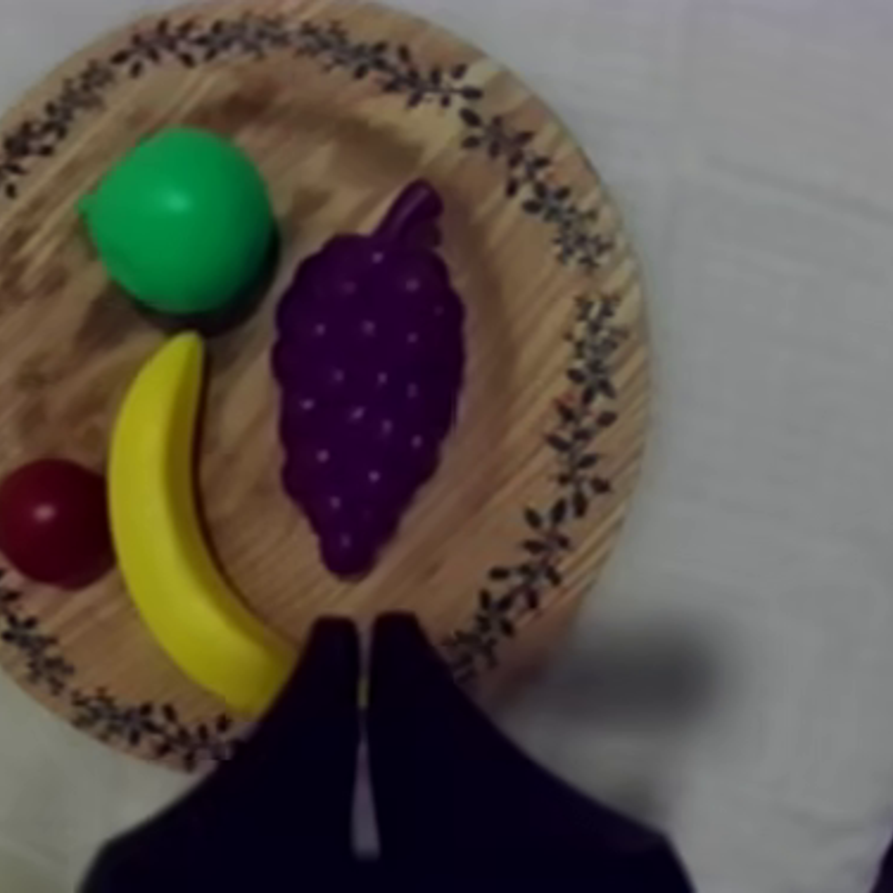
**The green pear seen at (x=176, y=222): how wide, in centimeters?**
6.9 centimeters

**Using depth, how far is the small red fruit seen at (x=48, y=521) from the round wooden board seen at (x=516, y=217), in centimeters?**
21.2 centimeters

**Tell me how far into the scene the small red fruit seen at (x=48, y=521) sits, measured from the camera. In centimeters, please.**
33.9 centimeters

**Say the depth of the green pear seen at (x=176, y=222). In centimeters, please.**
31.0 centimeters

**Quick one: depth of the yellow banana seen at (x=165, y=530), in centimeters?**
33.3 centimeters

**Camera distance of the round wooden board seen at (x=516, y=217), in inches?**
13.2 inches

